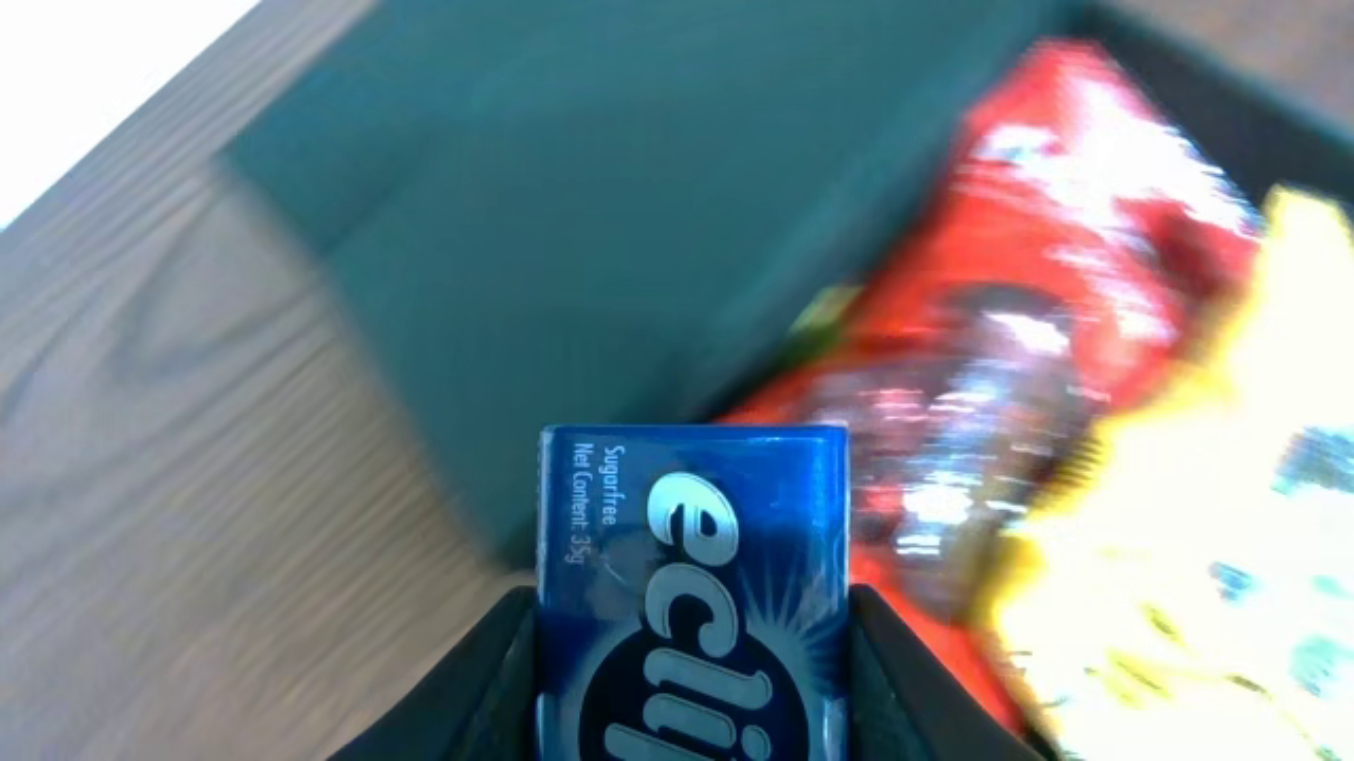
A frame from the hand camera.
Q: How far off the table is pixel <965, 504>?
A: 2.2 inches
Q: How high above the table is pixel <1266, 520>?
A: 2.4 inches
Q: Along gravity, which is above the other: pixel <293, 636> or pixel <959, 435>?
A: pixel <959, 435>
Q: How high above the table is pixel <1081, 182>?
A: 2.2 inches
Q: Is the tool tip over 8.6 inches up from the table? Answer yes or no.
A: no
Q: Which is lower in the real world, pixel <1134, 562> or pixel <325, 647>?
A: pixel <325, 647>
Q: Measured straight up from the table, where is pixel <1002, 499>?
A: 2.1 inches
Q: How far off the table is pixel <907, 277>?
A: 2.2 inches
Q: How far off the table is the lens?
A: 9.0 inches
